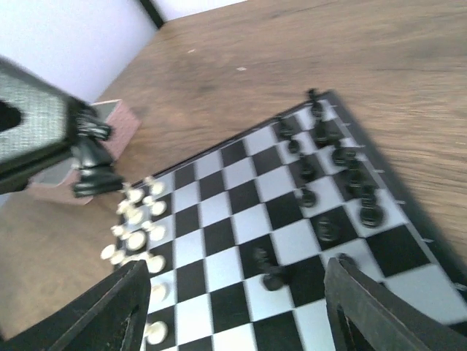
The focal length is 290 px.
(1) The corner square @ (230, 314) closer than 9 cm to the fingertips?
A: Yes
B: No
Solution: B
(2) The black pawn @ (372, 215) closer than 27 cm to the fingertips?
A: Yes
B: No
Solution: A
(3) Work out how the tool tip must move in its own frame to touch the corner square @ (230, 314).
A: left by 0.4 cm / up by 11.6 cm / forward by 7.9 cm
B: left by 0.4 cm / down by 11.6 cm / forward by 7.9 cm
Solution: B
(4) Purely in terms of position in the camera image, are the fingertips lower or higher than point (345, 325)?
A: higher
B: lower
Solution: A
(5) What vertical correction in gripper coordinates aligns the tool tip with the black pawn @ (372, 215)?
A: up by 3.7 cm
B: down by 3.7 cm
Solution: B
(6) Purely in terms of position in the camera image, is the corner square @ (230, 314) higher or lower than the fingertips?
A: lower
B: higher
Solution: A
